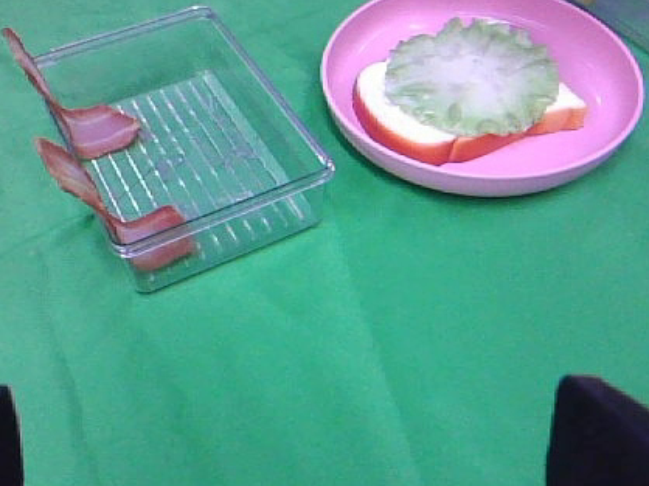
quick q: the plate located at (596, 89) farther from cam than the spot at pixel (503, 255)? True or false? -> true
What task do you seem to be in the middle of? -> I seem to be putting together a sandwich from pieces of food.
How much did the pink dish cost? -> Can't tell from the photo.
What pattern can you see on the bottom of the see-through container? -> It has a row of parallel ridges or lines.
